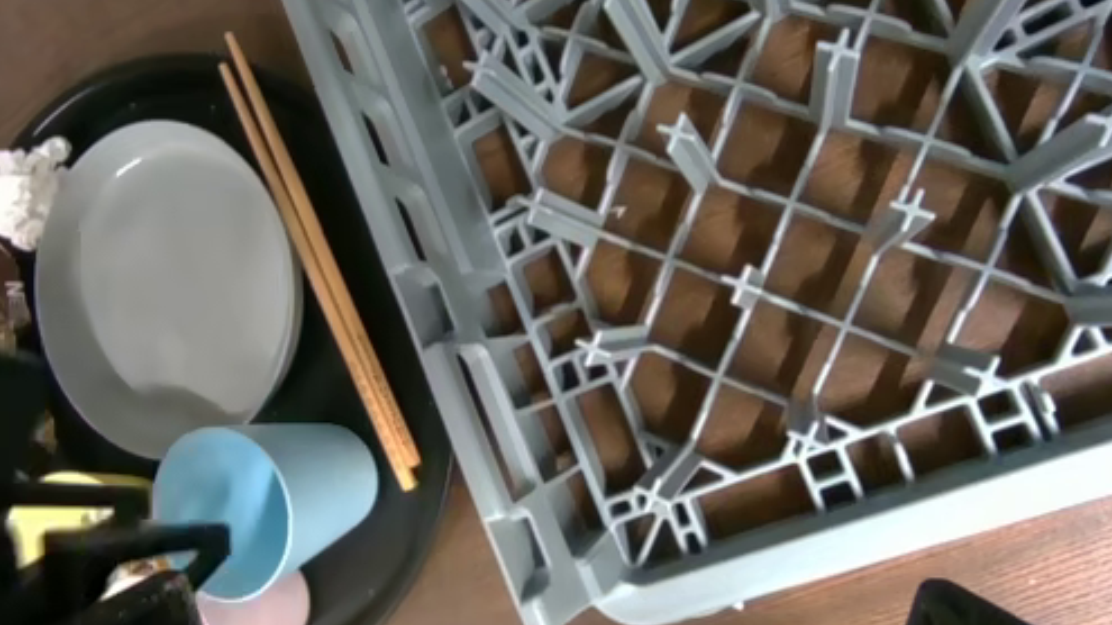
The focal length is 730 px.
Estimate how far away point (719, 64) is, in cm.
31.1
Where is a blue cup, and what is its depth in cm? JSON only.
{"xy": [275, 479], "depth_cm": 30.6}
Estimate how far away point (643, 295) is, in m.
0.328
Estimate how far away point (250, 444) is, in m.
0.308
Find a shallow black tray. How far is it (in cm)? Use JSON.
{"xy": [160, 88], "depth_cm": 41.0}
